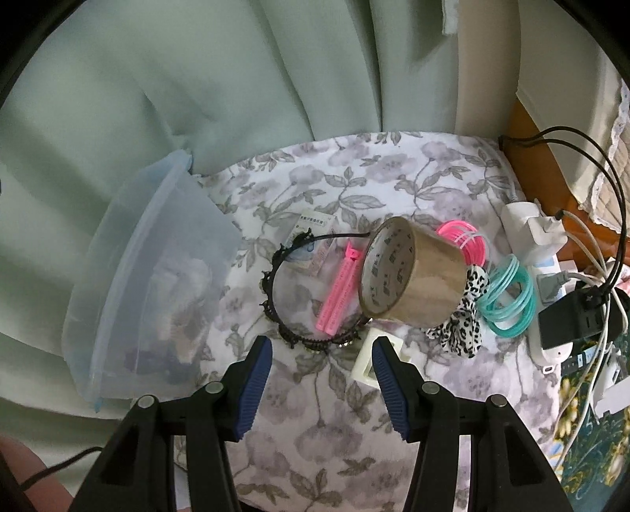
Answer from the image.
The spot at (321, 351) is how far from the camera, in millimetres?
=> 243 mm
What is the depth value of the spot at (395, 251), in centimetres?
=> 21.8 cm
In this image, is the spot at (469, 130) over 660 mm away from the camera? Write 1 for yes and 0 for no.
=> 0
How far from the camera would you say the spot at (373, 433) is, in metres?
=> 0.193 m
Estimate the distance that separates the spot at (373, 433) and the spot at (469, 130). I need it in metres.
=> 0.448 m
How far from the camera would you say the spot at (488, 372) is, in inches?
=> 7.0 in
